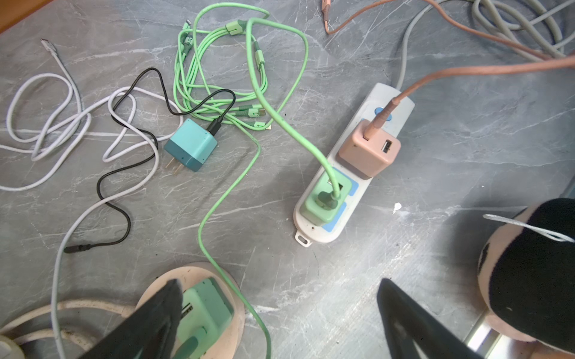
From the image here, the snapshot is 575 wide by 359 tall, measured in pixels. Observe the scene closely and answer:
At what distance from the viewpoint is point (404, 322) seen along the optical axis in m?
0.077

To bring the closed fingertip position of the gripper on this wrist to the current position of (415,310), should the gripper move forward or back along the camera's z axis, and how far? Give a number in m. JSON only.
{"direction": "back", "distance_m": 0.021}

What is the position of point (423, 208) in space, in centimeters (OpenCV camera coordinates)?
(16.5, 3.5, 23.2)

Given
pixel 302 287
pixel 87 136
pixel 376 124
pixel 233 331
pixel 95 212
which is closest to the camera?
pixel 376 124

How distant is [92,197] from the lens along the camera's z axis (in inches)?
9.67

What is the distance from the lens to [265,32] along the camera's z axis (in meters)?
0.301

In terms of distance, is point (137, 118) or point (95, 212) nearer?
point (95, 212)

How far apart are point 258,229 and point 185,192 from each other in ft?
0.320

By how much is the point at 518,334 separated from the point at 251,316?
239 millimetres

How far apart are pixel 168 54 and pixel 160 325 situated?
331mm

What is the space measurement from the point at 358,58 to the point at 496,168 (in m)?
0.214

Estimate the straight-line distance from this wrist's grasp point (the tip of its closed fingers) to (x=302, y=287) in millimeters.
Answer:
137

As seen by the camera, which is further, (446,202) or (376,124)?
(446,202)

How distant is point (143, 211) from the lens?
0.239 m

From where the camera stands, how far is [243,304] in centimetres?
20.4

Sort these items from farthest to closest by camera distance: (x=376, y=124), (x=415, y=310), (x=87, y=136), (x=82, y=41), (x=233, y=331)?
1. (x=82, y=41)
2. (x=87, y=136)
3. (x=233, y=331)
4. (x=376, y=124)
5. (x=415, y=310)

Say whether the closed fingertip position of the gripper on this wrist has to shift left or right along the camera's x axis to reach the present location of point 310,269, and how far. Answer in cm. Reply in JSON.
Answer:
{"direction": "right", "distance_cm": 3.3}

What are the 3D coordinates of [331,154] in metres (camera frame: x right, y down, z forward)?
(0.056, -0.021, 0.222)

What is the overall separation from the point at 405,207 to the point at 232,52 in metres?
0.300

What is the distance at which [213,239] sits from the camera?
22.9 cm

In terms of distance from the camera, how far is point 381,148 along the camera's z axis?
16.8 centimetres

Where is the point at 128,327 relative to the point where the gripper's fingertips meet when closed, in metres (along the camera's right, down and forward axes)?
(-0.048, -0.005, -0.029)

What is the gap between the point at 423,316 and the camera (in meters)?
0.070

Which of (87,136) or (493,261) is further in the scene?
(87,136)

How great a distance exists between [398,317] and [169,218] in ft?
0.774

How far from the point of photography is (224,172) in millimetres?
248

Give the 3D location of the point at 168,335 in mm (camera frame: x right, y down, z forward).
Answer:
(-46, 62, 83)
